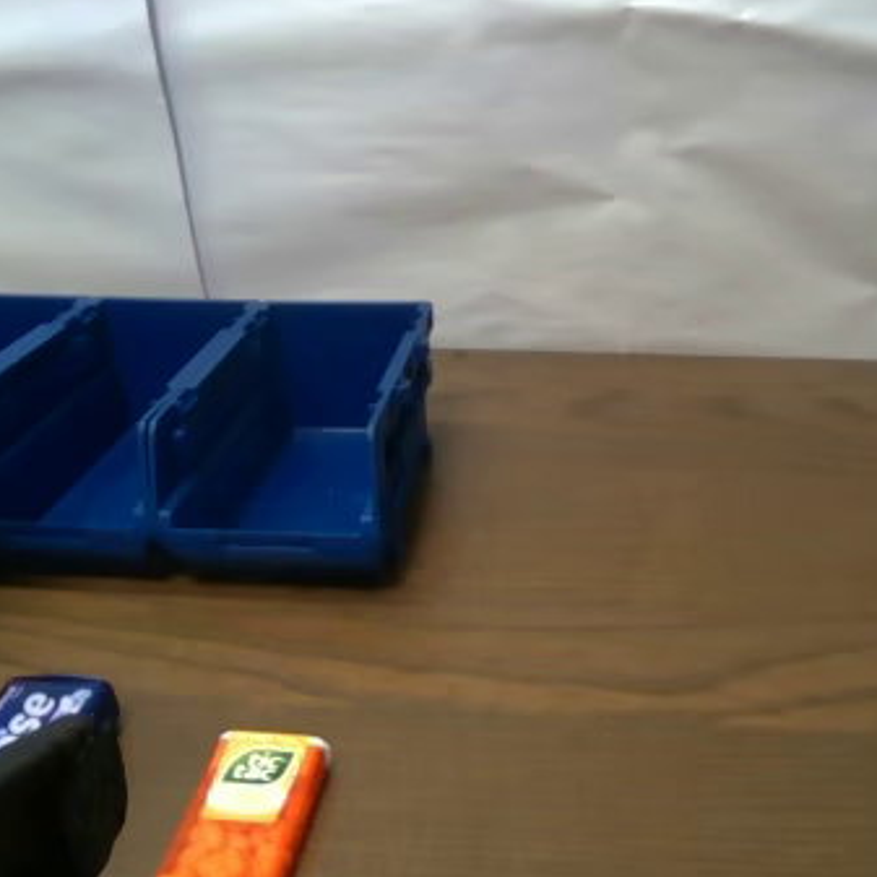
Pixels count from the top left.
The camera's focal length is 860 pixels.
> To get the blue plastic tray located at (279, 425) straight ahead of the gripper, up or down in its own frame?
The gripper should go down.
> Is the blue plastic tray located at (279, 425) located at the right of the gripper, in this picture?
no
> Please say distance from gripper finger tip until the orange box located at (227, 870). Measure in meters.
Something like 0.194 meters.
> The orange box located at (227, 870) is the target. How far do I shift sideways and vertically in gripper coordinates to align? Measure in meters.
It's 0.089 meters left and 0.149 meters down in the gripper's frame.
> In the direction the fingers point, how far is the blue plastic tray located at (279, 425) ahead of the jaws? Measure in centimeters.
Still 35.5 centimeters.
